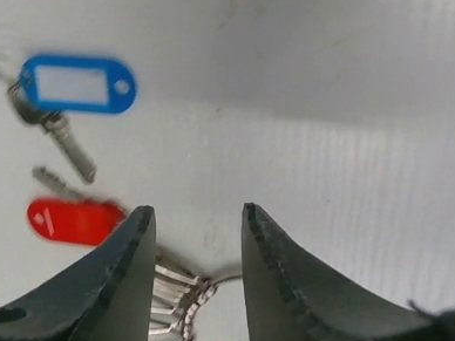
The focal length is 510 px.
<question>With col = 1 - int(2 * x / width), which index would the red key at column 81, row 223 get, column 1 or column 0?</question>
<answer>column 1</answer>
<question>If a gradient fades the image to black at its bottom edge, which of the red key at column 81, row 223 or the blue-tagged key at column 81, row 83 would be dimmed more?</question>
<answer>the red key</answer>
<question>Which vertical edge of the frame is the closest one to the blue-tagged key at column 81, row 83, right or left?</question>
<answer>left</answer>
